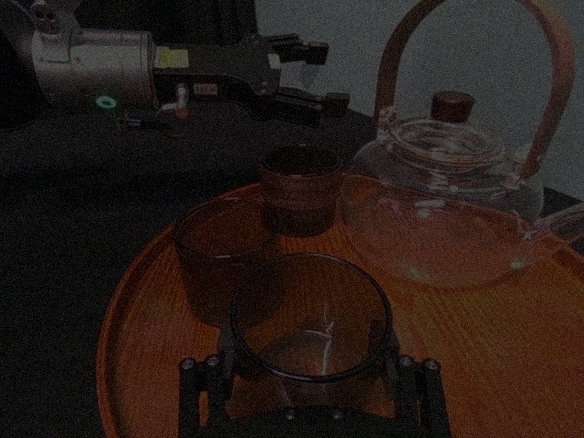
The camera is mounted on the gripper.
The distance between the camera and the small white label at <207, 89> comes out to 11.0in.
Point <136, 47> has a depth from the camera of 10.1in.
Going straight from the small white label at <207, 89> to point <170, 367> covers 7.9in.
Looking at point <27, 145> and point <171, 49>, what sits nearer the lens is point <171, 49>.
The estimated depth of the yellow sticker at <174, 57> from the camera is 10.8in.
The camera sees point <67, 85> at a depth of 10.0in.
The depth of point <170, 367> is 8.0in.
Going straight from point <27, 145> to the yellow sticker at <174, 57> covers 15.1in.
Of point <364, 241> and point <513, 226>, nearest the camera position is point <513, 226>.
